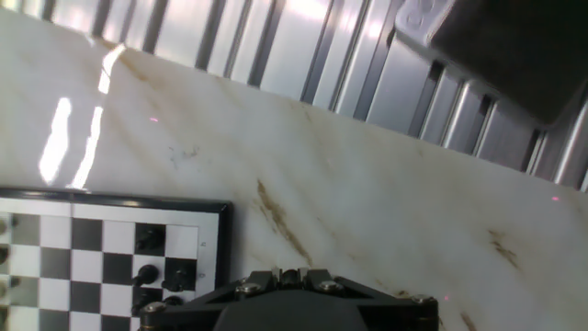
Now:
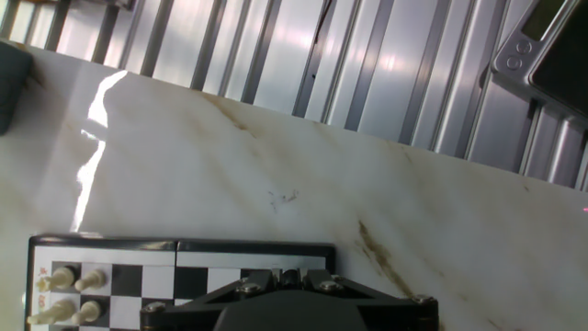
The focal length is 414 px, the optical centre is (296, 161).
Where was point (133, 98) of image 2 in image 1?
[32, 46]
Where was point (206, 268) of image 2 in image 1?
[101, 221]
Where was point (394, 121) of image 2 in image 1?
[297, 79]
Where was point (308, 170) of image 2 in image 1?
[208, 126]
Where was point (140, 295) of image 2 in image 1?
[38, 244]
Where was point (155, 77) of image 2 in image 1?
[55, 24]
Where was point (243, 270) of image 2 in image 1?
[137, 224]
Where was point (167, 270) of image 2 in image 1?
[64, 221]
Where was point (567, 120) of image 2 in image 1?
[467, 84]
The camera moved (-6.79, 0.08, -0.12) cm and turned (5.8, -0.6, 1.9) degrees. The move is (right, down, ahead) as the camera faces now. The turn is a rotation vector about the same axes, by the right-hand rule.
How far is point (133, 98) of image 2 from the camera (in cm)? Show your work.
In image 1: (32, 46)
Lens distortion: small
Corrected for the turn = (32, 46) rotated by (-5.8, 0.6, -1.9) degrees = (41, 99)
Disparity in x = 41 - 133 = -92 px
Pixels from centre = 41 - 296 = -255 px
Depth = (focal length × move right - pixels from centre × move ahead) / disparity = (414 × (-6.79) - (-255) × (-0.12)) / (-92) = (-2811.06 - 30.6) / (-92) = -2841.66 / (-92) = 30.9 cm
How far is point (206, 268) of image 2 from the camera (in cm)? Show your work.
In image 1: (101, 221)
Lens distortion: small
Corrected for the turn = (101, 221) rotated by (-5.8, 0.6, -1.9) degrees = (105, 271)
Disparity in x = 105 - 206 = -101 px
Pixels from centre = 105 - 296 = -191 px
Depth = (focal length × move right - pixels from centre × move ahead) / disparity = (414 × (-6.79) - (-191) × (-0.12)) / (-101) = (-2811.06 - 22.92) / (-101) = -2833.98 / (-101) = 28.1 cm
